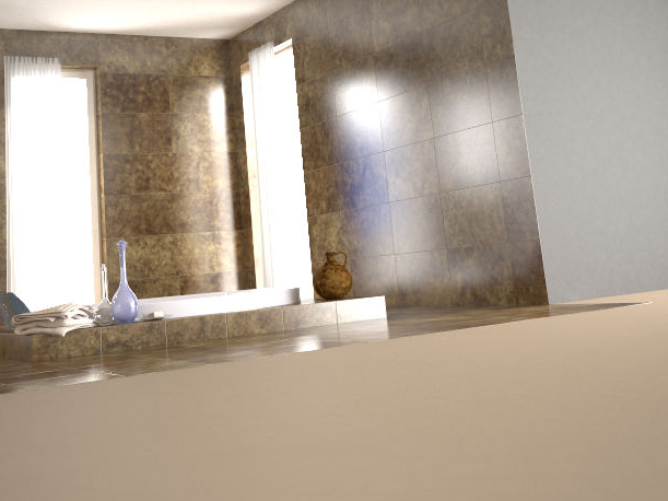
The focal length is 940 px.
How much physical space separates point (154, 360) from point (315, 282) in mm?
1739

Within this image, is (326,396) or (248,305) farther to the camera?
(248,305)

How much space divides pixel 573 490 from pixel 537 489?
47 mm

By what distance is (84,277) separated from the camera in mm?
10548

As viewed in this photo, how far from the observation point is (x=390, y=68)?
21.4 feet

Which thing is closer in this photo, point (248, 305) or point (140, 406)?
point (140, 406)

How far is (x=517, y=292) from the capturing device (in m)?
5.62

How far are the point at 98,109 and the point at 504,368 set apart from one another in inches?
243

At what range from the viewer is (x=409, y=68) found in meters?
6.33

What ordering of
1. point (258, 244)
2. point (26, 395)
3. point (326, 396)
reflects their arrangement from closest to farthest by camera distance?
point (326, 396), point (26, 395), point (258, 244)

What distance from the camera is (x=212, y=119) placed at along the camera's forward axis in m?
8.60

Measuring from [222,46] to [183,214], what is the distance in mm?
1629

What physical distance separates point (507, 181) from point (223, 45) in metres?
4.01

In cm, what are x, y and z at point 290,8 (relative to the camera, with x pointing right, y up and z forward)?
(-37, 201, 768)

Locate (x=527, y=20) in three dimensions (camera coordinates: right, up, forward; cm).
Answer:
(116, 136, 551)

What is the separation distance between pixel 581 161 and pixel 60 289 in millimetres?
4362

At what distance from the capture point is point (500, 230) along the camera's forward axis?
18.7 feet

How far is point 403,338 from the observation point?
400 cm

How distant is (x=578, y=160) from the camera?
5.63 metres

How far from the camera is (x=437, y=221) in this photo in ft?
20.4

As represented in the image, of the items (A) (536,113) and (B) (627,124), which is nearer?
(A) (536,113)

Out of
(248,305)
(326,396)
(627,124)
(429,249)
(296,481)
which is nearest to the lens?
(296,481)

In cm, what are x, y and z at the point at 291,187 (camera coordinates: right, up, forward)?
(-39, 57, 859)
